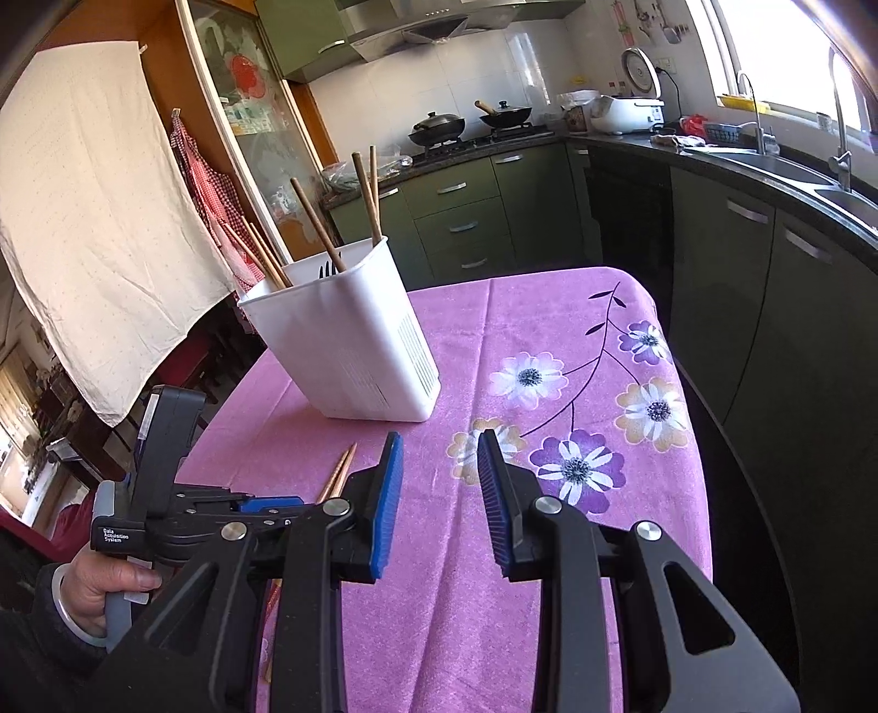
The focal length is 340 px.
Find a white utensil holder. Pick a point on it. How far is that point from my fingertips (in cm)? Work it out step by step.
Where the fingertips would meet: pixel (438, 454), depth ≈ 12.9 cm
White utensil holder: pixel (345, 335), depth ≈ 24.7 cm
Forward = object depth − fingertip depth = 24.7 − 12.9 = 11.8 cm
Right of the fingertips ≈ -6.8 cm
Down from the fingertips ≈ -5.6 cm
Total distance = √(forward² + right² + down²) = √(11.8² + (-6.8)² + (-5.6)²) = 14.7 cm
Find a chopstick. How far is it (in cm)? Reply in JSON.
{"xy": [358, 159], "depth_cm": 20.4}
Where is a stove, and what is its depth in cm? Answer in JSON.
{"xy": [489, 140], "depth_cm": 148.3}
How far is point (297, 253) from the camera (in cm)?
129.0
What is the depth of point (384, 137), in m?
1.79
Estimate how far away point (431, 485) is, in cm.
25.2
